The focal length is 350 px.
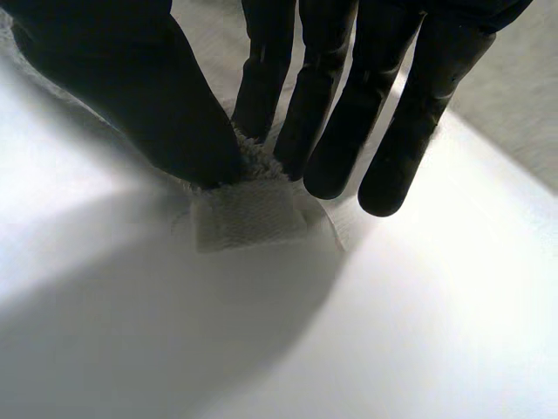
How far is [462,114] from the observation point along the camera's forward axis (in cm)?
55.3

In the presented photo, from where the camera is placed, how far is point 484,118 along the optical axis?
0.538 meters

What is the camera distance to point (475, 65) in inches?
20.50

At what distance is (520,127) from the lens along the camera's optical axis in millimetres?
515

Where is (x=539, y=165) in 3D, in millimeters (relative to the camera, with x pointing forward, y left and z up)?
(518, -401, 63)

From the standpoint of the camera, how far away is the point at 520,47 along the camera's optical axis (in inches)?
19.09

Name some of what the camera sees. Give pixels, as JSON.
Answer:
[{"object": "white tag", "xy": [248, 217]}]

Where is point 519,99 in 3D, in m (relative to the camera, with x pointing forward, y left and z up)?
(0.505, -0.361, 0.158)

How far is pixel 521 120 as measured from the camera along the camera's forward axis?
0.511 metres

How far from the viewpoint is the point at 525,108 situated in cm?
50.5

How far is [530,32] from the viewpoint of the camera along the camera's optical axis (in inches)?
18.66
